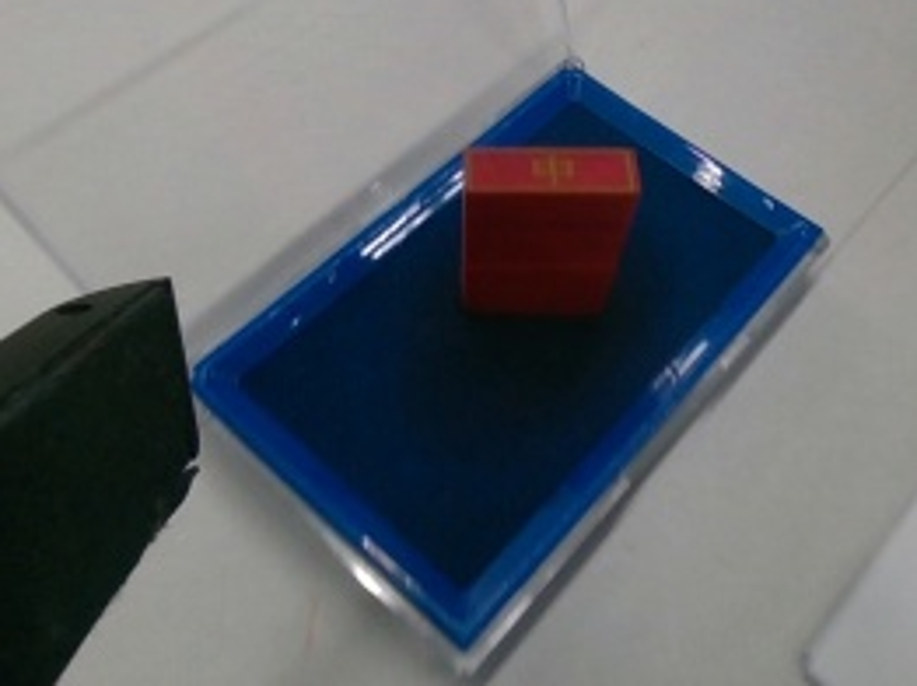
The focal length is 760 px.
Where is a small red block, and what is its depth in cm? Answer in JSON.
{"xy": [551, 225], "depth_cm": 14.4}
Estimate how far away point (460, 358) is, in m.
0.168
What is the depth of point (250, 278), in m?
0.190
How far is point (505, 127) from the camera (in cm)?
19.5
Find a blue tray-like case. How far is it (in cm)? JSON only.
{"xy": [404, 484], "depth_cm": 15.4}
